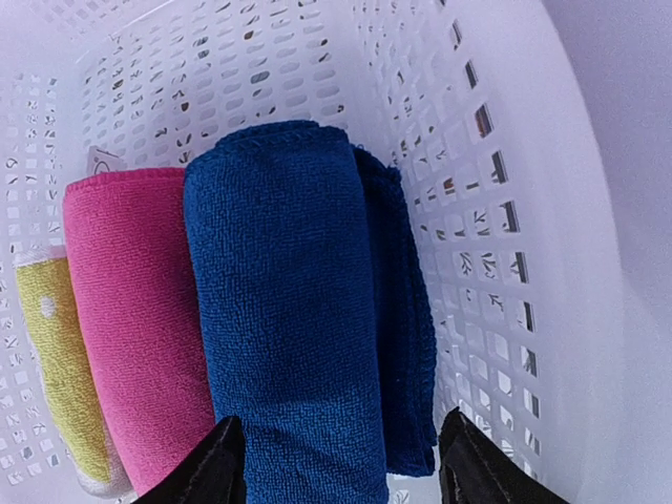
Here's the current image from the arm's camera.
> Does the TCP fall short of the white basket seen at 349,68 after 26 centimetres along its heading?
No
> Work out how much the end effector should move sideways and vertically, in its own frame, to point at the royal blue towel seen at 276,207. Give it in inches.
Shift 0.8 inches left and 2.1 inches up.
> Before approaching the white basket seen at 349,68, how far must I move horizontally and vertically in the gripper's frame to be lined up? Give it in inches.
You'd move 0.2 inches right and 3.9 inches up.
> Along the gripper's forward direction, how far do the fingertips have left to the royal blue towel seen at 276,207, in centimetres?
Around 3.8 centimetres forward.
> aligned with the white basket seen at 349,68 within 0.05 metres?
No
